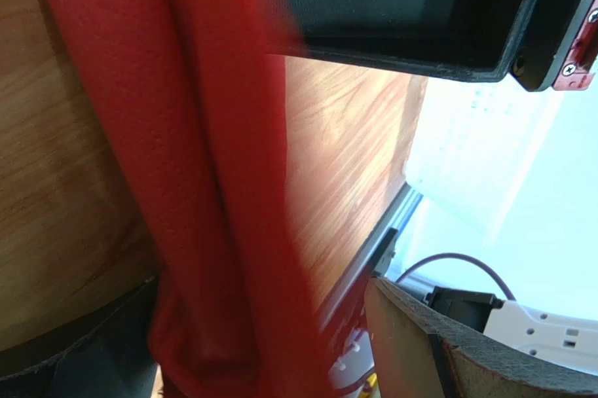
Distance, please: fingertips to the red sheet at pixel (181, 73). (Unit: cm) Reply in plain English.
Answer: My estimate: 8.1cm.
